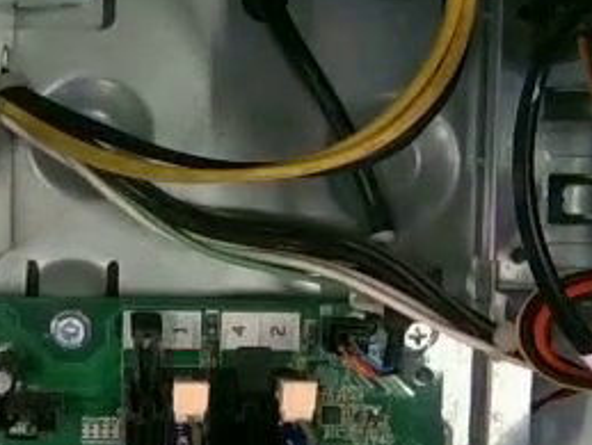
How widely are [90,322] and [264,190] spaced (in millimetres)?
48

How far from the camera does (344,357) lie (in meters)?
0.193

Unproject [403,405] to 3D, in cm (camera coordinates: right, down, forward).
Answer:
(2.2, 3.9, 20.3)

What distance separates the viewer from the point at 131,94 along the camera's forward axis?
19.6cm

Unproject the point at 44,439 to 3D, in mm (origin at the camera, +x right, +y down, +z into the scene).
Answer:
(-53, 46, 187)

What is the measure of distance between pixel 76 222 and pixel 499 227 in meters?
0.093

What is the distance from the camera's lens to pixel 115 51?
0.194 metres

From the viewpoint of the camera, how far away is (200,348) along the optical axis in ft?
0.612

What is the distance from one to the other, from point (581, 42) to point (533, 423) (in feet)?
0.319

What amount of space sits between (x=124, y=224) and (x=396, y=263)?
5.8cm

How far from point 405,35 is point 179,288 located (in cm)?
7.6

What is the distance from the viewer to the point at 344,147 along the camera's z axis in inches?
5.90

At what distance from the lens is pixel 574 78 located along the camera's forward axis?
0.198 m

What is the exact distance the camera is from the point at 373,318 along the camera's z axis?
0.197 m

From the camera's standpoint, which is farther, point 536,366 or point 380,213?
point 380,213

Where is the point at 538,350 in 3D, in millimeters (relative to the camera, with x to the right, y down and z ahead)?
(45, 24, 183)

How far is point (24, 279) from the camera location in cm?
19.2

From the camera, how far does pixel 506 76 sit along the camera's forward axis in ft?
0.676

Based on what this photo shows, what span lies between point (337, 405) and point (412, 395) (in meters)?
0.016
